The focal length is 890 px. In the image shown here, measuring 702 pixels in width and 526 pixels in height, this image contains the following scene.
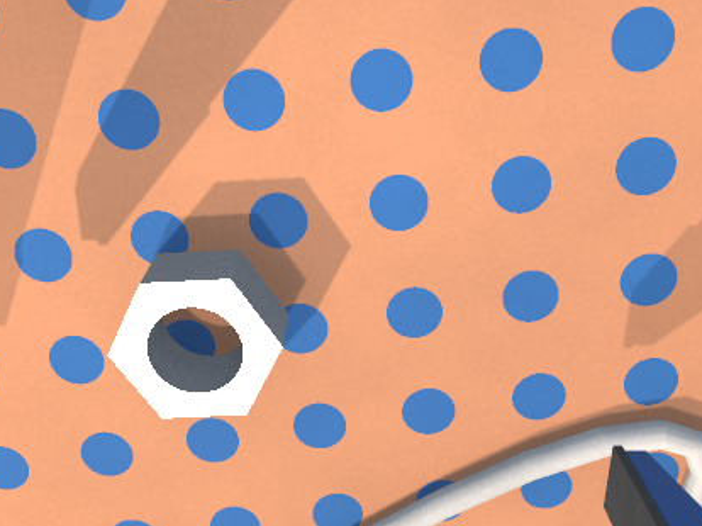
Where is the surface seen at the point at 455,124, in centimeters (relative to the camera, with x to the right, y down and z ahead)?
(1.7, -2.3, 14.9)

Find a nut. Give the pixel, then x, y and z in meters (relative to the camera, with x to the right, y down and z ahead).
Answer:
(187, 370), at (-0.029, 0.019, 0.159)

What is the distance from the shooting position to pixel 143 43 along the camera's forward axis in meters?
0.14

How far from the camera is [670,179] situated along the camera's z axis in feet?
0.50

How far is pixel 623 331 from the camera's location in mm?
163

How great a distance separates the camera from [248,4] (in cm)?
14.2

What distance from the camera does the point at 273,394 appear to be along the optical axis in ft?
0.55

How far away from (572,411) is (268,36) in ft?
0.29

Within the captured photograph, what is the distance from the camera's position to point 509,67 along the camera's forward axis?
146mm

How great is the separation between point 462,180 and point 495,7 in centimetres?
2.9

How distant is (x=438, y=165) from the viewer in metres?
0.15

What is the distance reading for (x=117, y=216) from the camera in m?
0.16

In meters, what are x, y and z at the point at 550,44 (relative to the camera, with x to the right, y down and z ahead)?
(0.032, -0.035, 0.144)
